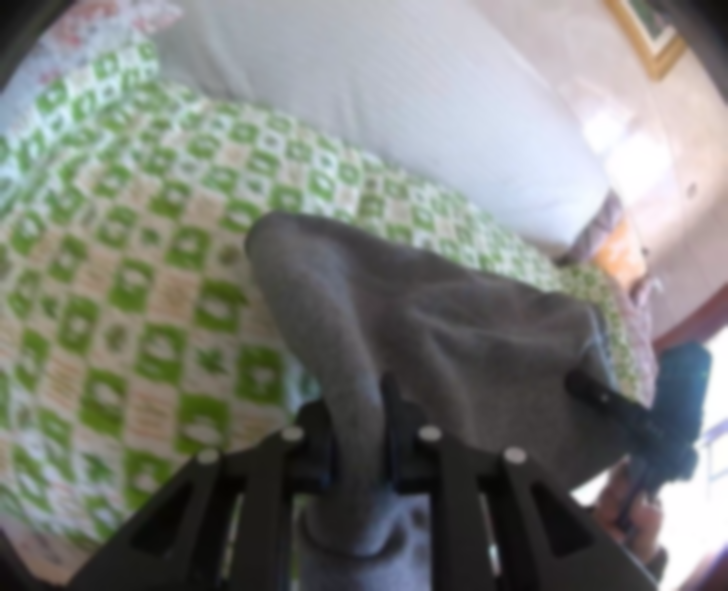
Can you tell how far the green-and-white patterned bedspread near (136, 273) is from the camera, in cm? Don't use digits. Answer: seventeen centimetres
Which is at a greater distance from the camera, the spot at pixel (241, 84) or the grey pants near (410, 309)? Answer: the spot at pixel (241, 84)
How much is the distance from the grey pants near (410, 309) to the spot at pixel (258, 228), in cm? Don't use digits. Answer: eleven centimetres
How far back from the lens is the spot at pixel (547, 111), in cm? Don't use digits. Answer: thirty-eight centimetres
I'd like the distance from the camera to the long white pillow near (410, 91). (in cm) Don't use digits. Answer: thirty-seven centimetres
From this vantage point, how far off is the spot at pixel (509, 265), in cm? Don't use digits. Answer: forty-four centimetres
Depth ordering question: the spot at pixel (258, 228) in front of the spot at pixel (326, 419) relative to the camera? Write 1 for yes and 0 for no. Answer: 0
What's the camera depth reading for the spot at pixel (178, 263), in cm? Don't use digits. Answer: nineteen centimetres
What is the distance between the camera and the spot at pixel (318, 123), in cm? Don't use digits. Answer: forty-one centimetres
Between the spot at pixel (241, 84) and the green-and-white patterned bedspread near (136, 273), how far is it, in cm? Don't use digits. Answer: thirty-seven centimetres
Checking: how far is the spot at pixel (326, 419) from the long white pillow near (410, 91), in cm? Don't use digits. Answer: fifty centimetres
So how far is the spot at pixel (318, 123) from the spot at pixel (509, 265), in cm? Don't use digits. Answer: forty-two centimetres
